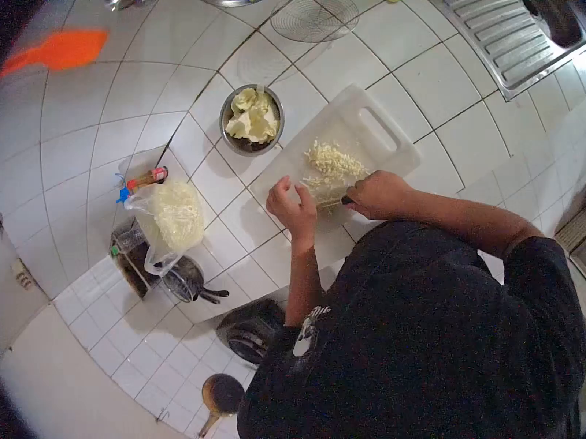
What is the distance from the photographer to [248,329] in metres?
0.888

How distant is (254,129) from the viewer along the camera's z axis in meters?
0.477

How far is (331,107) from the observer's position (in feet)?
1.471

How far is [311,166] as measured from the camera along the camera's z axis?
51.5 cm

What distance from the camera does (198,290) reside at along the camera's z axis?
79.7 cm

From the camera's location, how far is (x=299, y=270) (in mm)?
500

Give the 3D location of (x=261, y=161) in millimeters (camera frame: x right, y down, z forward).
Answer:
(-81, -149, 562)

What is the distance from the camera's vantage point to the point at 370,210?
39.2 cm

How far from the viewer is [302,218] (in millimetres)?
487

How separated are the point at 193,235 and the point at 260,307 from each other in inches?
16.34

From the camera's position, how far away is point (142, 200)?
56.5cm

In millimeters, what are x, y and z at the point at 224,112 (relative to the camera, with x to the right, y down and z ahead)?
(-166, -254, 475)

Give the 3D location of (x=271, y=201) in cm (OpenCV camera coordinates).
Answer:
(-5.0, -4.1, 52.0)

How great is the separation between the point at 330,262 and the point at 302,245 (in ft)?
0.413

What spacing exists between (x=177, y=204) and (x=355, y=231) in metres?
0.516

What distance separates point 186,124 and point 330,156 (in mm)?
457
